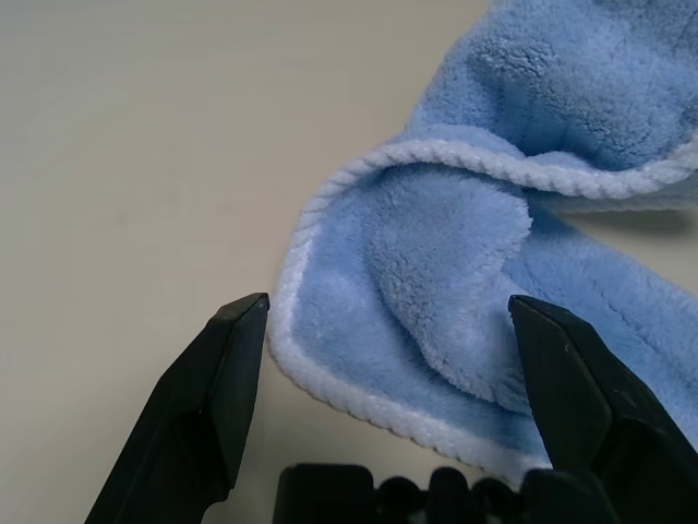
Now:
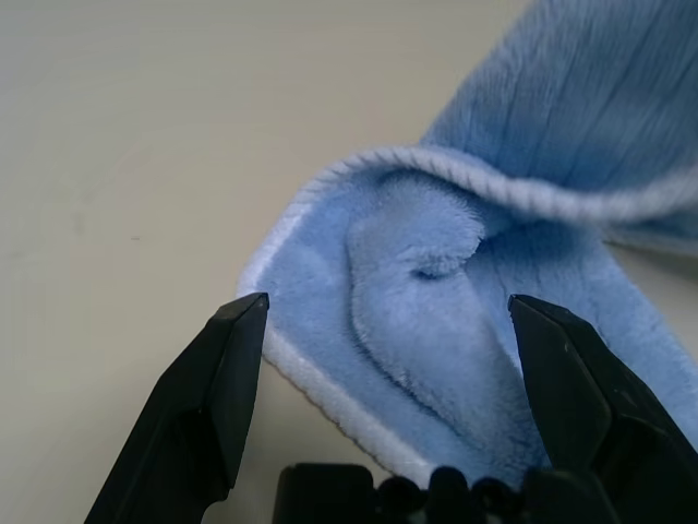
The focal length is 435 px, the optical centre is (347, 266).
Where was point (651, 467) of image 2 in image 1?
on the gripper
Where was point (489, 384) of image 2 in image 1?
hidden
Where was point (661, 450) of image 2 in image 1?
on the gripper
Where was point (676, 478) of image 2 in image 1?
on the gripper
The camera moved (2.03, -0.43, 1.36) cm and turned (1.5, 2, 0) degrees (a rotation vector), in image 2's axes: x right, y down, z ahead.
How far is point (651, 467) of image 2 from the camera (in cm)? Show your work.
Match in image 1: it moves with the camera, so can't triangulate
Depth by eye: about 7.0 cm
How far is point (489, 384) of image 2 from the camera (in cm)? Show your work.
Match in image 1: hidden, so can't triangulate
Depth by eye: about 11.8 cm
